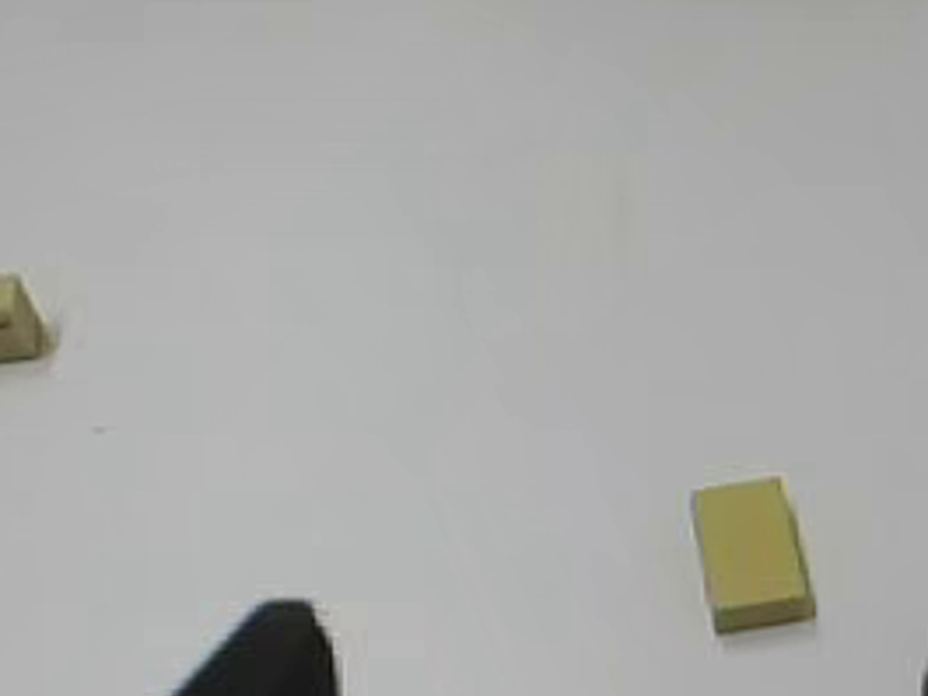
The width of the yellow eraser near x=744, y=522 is 2.1 centimeters.
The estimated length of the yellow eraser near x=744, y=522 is 3.3 centimeters.
